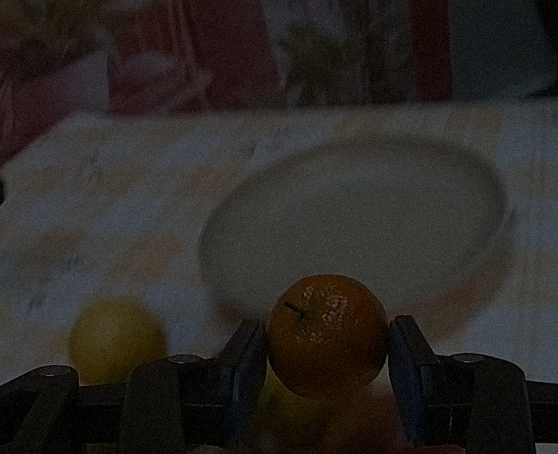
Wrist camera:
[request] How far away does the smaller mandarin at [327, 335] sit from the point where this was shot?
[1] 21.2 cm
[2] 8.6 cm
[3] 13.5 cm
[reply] [3]
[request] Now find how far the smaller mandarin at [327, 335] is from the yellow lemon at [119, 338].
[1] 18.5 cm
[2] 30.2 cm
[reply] [1]
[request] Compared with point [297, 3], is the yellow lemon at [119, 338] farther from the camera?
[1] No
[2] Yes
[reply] [1]
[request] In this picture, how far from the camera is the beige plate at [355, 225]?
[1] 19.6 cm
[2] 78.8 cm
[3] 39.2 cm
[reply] [3]
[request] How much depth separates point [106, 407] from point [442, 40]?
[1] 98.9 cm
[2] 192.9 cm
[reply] [1]
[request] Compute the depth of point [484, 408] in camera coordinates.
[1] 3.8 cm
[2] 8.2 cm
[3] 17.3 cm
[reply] [2]
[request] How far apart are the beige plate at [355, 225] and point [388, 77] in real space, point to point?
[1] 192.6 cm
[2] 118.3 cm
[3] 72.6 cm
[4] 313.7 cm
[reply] [3]
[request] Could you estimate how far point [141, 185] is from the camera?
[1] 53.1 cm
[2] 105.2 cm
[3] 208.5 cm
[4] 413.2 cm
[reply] [1]
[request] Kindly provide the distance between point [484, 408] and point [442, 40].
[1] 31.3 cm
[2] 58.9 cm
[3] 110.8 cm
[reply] [3]
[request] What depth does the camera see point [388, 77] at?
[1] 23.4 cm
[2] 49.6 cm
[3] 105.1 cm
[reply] [3]
